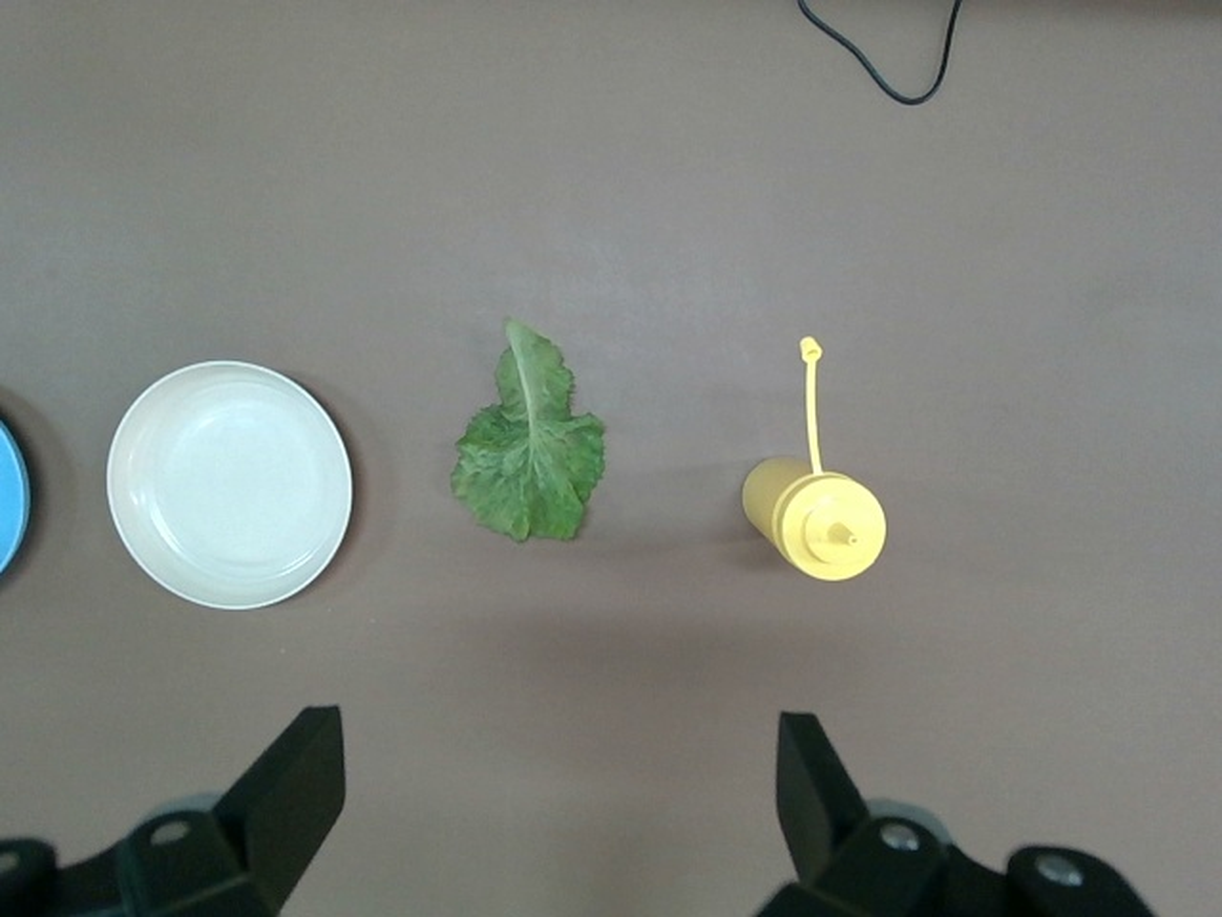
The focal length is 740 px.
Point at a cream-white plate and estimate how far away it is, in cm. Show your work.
Pixel: (226, 469)
Endpoints: (140, 395), (317, 572)
Span in pixels = √((317 - 140)² + (572 - 395)²) = 250 px
True span ≈ 19.7 cm
Depth = focal length × true span / span in pixels = 740 × 19.7 / 250 = 58.3 cm
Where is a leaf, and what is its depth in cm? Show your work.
Pixel: (527, 469)
Endpoints: (499, 531), (566, 369)
Span in pixels = √((566 - 499)² + (531 - 369)²) = 175 px
True span ≈ 14.1 cm
Depth = focal length × true span / span in pixels = 740 × 14.1 / 175 = 59.6 cm
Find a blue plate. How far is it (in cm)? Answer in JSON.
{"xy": [14, 482], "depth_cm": 60.2}
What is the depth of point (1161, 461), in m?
0.583
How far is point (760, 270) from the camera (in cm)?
58.0
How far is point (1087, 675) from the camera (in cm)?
59.8
